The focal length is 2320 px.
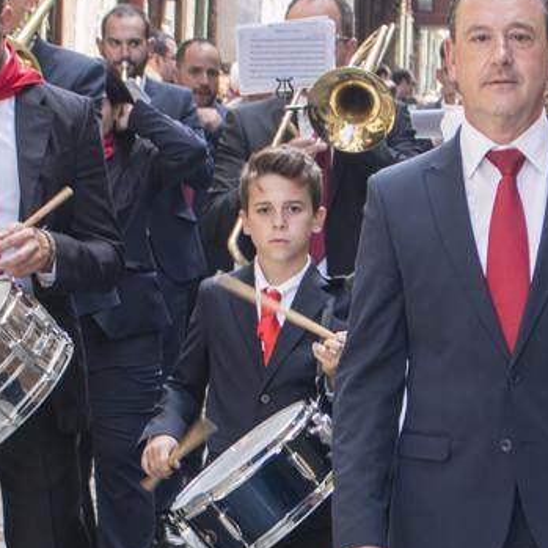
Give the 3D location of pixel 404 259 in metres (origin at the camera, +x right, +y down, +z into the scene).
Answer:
(0.24, -0.03, 4.20)

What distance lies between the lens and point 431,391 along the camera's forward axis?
4175 mm

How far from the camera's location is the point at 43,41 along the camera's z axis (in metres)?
7.04

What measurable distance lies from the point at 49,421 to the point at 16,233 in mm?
492

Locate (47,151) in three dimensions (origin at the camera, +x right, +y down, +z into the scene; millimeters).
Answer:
(-538, -291, 5555)

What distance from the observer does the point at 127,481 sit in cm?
770

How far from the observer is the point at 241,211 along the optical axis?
20.3 feet

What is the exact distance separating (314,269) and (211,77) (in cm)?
603

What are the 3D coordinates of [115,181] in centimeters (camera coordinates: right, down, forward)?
(-53, -31, 777)

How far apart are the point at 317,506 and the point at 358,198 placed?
2.25 m

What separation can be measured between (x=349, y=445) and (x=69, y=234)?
1671 millimetres

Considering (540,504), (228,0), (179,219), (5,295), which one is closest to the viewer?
(540,504)

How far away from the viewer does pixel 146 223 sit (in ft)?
26.5

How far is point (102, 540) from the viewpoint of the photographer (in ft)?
25.3

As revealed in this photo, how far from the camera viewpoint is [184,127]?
7.82 m

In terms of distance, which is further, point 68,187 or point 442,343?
point 68,187

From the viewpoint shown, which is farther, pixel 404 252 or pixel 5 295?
pixel 5 295

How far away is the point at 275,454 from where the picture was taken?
16.7 feet

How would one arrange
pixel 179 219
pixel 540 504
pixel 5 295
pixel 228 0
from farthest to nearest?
1. pixel 228 0
2. pixel 179 219
3. pixel 5 295
4. pixel 540 504

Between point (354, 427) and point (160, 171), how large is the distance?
3871mm

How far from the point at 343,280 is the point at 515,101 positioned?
1.64 metres

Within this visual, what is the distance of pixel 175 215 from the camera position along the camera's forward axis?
893cm
